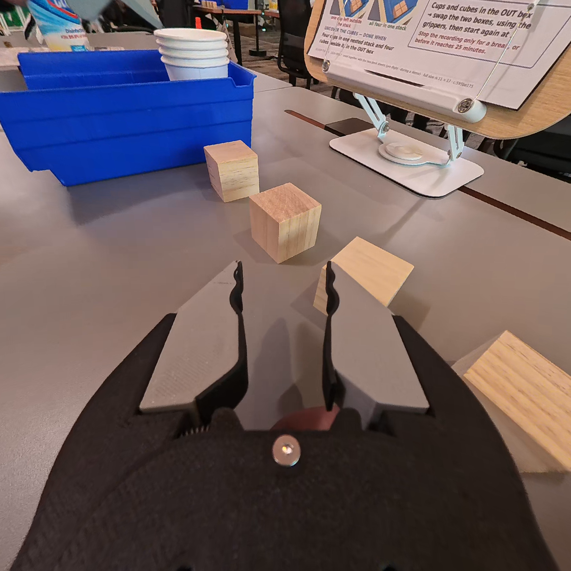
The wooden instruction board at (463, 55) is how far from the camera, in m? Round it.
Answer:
Depth: 0.24m.
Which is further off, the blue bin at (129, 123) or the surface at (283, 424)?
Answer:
The blue bin at (129, 123) is further away.
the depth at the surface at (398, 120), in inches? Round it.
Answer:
Close to 69in.
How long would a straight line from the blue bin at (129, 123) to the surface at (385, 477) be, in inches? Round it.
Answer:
I get 16in.
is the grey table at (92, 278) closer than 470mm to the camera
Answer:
Yes
